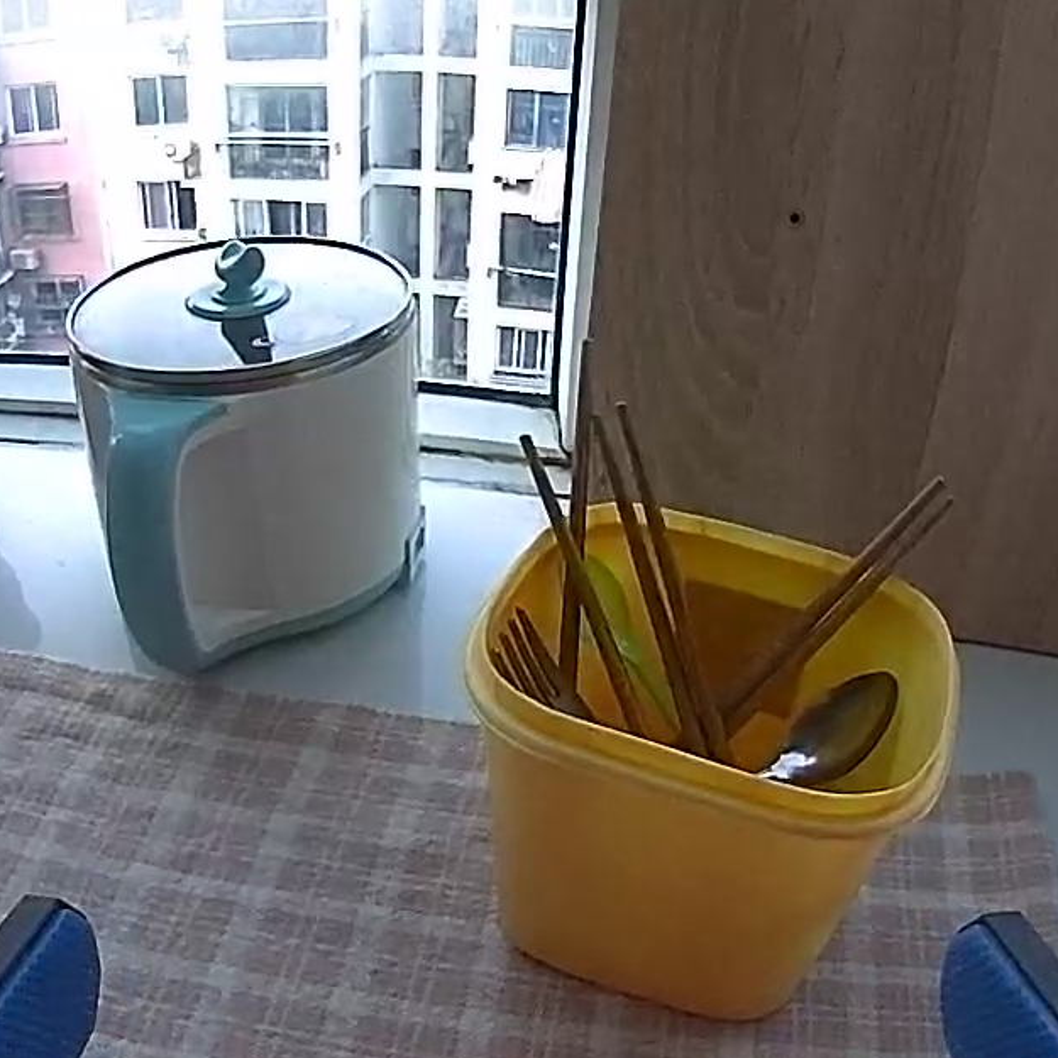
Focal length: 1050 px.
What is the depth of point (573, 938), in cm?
34.8
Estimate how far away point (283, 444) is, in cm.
43.4
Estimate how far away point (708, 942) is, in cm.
31.9
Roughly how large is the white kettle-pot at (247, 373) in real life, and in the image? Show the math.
Real size ≈ 18.6 cm
Opposite edges: (225, 244), (299, 630)
Size in the image = sqrt((299 - 225)^2 + (630 - 244)^2) = 393 px
